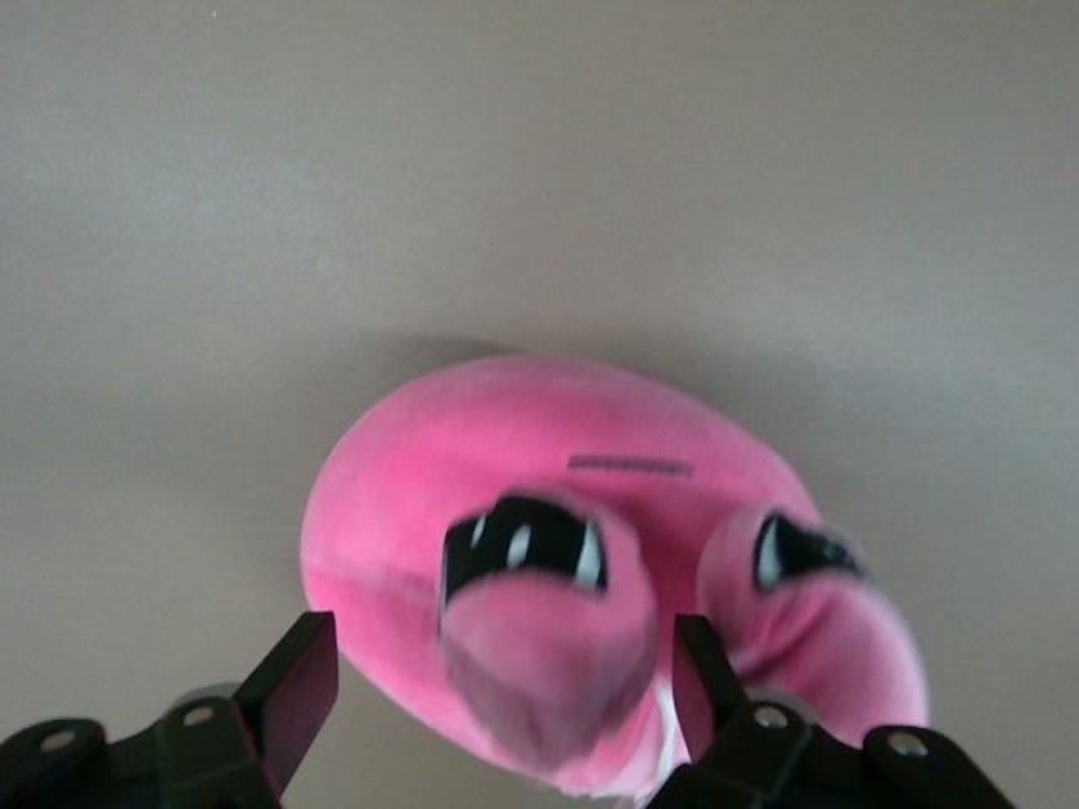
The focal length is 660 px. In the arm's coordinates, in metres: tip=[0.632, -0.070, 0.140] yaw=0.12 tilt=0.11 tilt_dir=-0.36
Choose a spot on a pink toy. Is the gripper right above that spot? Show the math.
Pink toy: at (515, 523)
Spot straight below the gripper: (503, 658)
Error right in the image ~ 0.005 m
Error up in the image ~ 0.030 m
Image right, in the arm's axes = (cos(yaw), sin(yaw)) = (cos(0.12), sin(0.12)) = (0.993, 0.120)
Image up, in the arm's axes = (-sin(yaw), cos(yaw)) = (-0.120, 0.993)
Move = error right * image right + error up * image up = 0.005 * (0.993, 0.120) + 0.030 * (-0.120, 0.993) = (0.001, 0.030) m
Goal = tip + move = (0.632, -0.070) + (0.001, 0.030) = (0.633, -0.040) m
Distance to move = sqrt(0.001**2 + 0.030**2) = 0.030 m
Lined up (within 0.02 m)? 0.030 >= 0.02, so no
